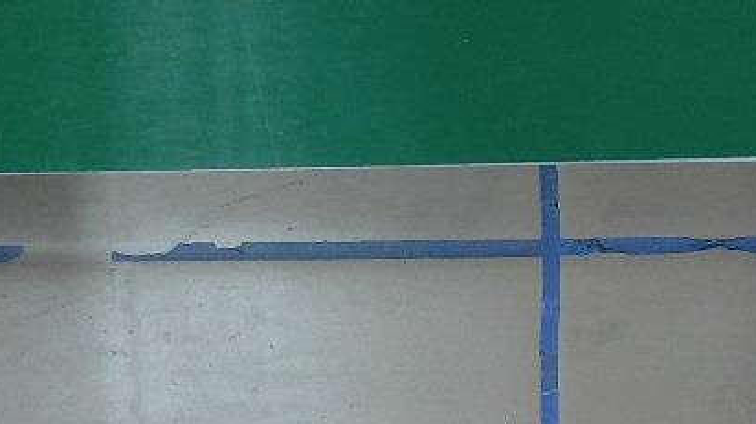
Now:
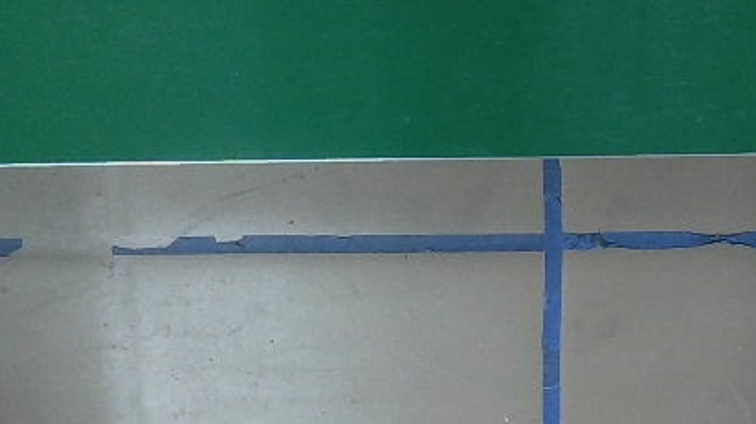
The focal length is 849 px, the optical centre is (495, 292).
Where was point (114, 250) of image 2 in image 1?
[114, 257]
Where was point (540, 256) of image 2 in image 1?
[538, 261]
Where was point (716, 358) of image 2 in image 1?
[713, 363]
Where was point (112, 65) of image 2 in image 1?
[112, 73]
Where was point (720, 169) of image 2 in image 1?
[716, 175]
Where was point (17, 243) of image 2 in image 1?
[17, 250]
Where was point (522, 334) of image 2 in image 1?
[520, 340]
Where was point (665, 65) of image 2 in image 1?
[660, 72]
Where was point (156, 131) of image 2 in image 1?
[156, 138]
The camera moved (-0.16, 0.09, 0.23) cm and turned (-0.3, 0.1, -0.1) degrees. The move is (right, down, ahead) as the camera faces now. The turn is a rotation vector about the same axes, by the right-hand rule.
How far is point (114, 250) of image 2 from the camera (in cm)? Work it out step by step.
In image 1: (114, 257)
Lens distortion: small
Corrected for the turn = (114, 257) rotated by (0.3, -0.1, 0.1) degrees = (112, 252)
Shift in x = 112 - 114 = -2 px, too small to triangulate
Depth by eye ≈ 48.5 cm
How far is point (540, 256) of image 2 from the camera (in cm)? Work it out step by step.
In image 1: (538, 261)
Lens distortion: small
Corrected for the turn = (538, 261) rotated by (0.3, -0.1, 0.1) degrees = (537, 257)
Shift in x = 537 - 540 = -3 px, too small to triangulate
Depth by eye ≈ 48.0 cm
